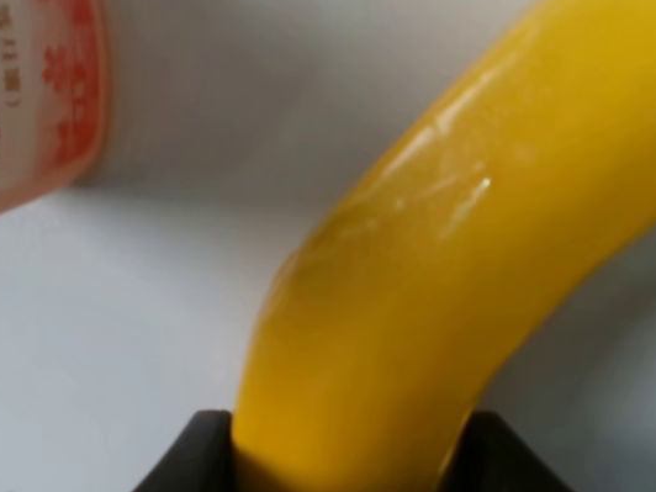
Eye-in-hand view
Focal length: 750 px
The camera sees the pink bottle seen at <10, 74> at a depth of 10.0 cm.
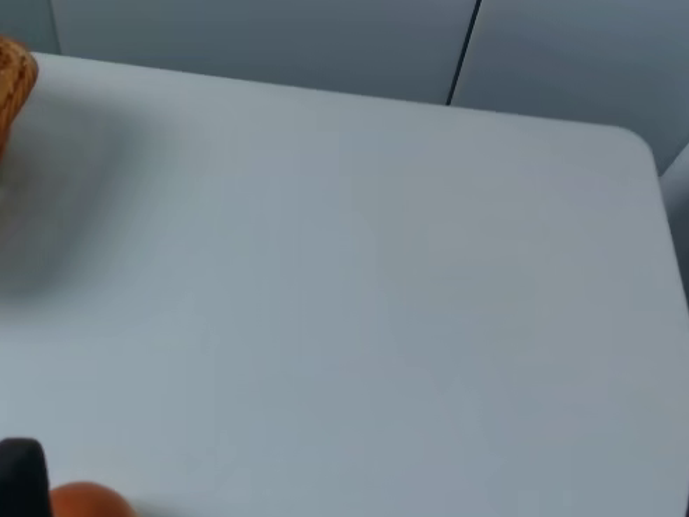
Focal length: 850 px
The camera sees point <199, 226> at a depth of 60.7 cm.
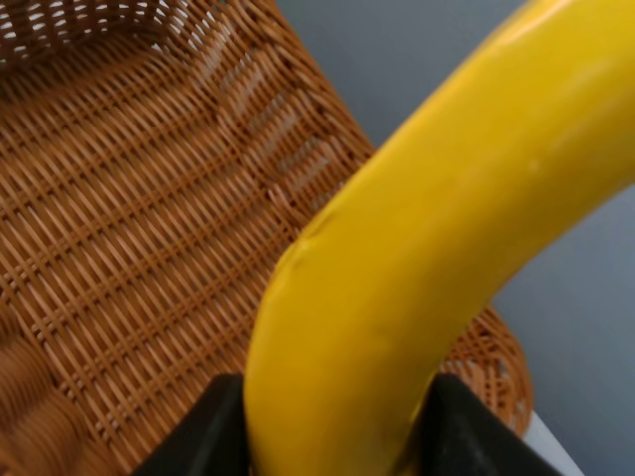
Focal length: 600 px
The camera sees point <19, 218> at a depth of 27.0 cm.
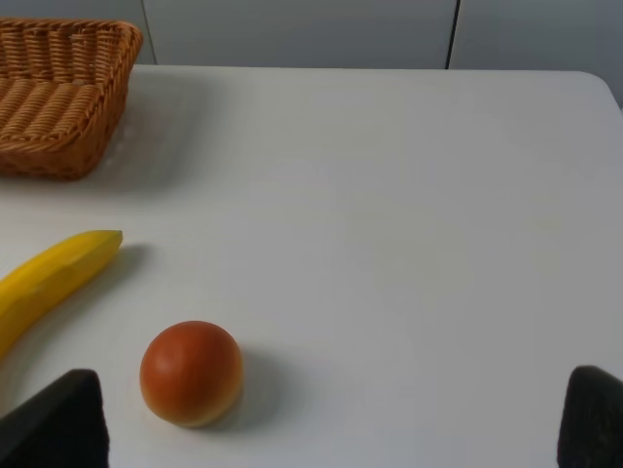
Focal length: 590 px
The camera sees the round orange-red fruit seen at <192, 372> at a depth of 34.8 cm.
